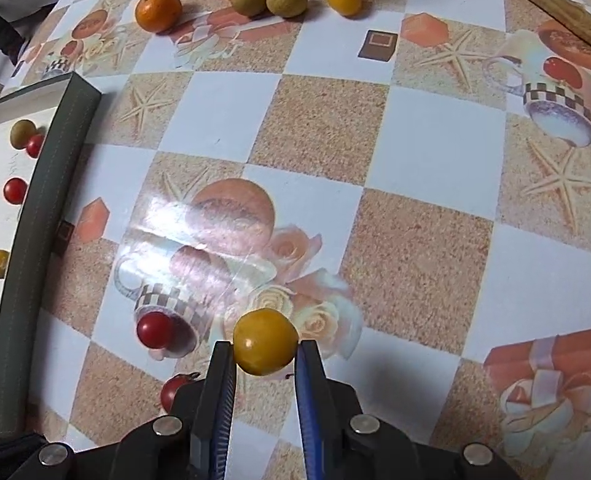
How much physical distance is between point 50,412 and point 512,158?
1.056 feet

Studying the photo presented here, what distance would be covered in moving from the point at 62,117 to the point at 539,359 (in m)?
0.33

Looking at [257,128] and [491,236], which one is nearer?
[491,236]

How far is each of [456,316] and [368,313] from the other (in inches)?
1.61

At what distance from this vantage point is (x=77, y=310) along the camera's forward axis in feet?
0.70

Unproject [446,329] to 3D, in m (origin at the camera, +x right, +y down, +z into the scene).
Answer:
(0.067, 0.039, 0.155)

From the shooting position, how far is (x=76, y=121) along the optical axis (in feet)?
0.80

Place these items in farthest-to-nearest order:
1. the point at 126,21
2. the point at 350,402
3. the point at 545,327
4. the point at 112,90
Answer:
the point at 126,21, the point at 112,90, the point at 545,327, the point at 350,402

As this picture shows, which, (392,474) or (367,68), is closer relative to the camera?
(392,474)

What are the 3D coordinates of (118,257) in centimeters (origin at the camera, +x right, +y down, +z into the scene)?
(-10.8, 1.0, 21.3)

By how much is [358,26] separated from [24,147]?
0.938ft

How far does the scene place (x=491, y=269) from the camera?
15.6 centimetres

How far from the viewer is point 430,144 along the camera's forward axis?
179 millimetres

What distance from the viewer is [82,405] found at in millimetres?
194

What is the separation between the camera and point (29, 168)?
0.860ft

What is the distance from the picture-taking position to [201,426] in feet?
0.25

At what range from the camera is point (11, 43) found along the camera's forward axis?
4.483ft

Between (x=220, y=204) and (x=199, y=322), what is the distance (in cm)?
6.4

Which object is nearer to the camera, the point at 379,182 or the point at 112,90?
the point at 379,182

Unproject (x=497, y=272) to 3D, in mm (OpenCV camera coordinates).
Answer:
(93, 14, 155)

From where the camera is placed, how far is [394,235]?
172 millimetres

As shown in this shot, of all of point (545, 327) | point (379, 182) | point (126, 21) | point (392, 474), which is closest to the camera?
point (392, 474)

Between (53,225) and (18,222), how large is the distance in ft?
0.11
